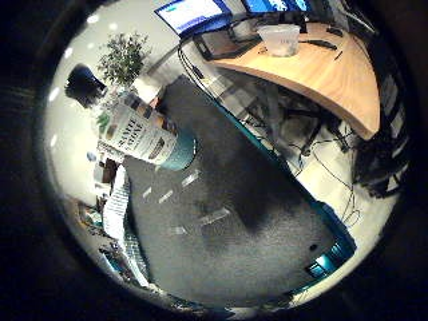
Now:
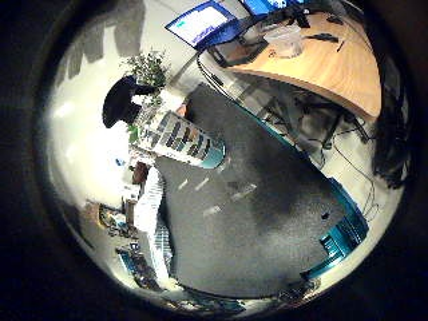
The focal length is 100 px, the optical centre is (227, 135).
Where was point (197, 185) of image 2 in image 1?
[161, 196]
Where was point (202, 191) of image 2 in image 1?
[167, 205]
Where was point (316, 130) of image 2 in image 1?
[295, 136]
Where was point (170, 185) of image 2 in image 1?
[135, 191]
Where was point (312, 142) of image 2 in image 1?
[291, 147]
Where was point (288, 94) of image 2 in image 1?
[272, 97]
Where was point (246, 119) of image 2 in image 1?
[224, 120]
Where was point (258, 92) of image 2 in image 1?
[241, 93]
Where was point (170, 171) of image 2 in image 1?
[137, 175]
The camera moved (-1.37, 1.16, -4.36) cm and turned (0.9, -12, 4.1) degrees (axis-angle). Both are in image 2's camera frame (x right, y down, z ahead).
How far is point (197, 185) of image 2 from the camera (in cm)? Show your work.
In image 1: (161, 196)
Lens distortion: too large to triangulate
Depth ≈ 21.6 cm
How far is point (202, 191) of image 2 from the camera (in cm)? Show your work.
In image 1: (167, 205)
Lens distortion: too large to triangulate
Depth ≈ 19.7 cm
